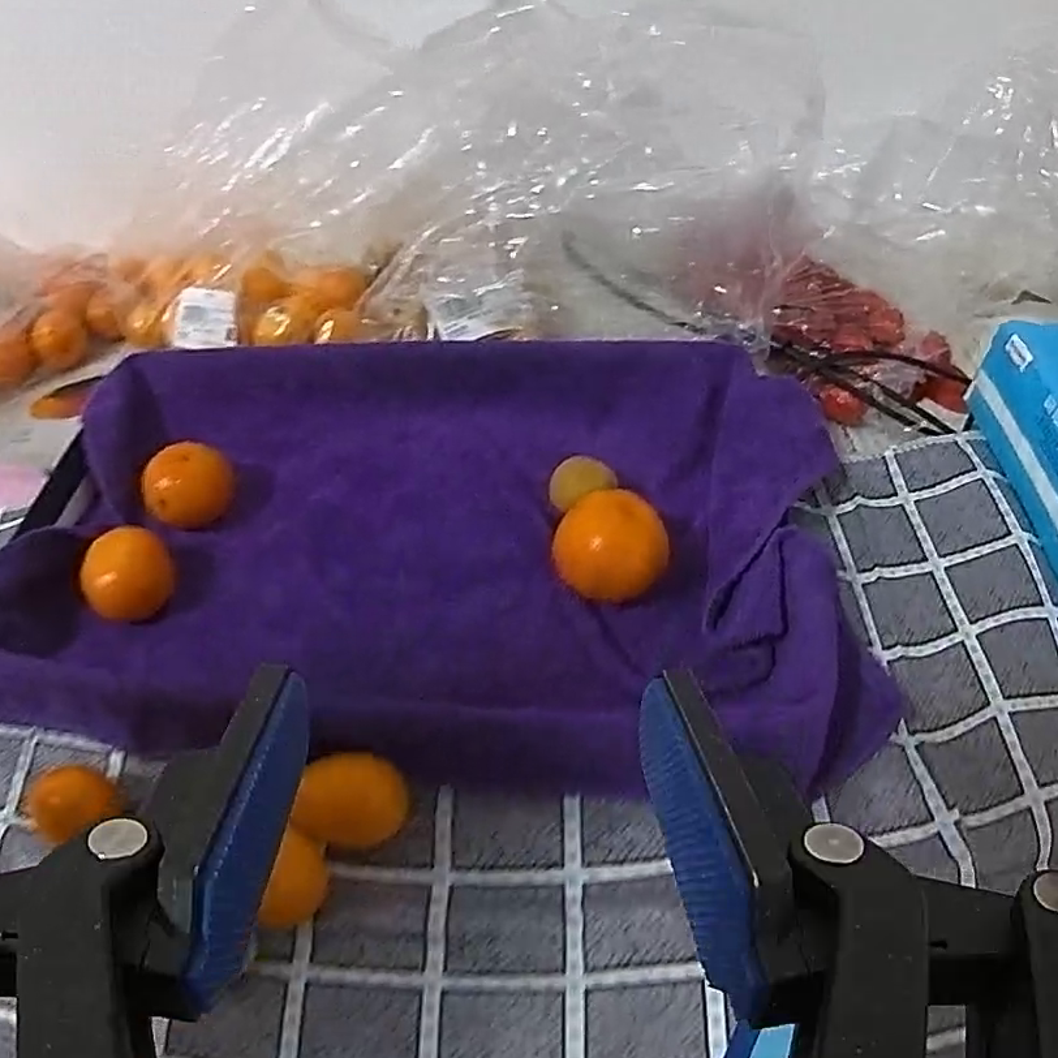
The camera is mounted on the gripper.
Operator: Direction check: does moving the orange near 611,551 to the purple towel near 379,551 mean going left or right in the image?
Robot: left
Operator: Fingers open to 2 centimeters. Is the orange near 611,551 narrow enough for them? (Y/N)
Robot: N
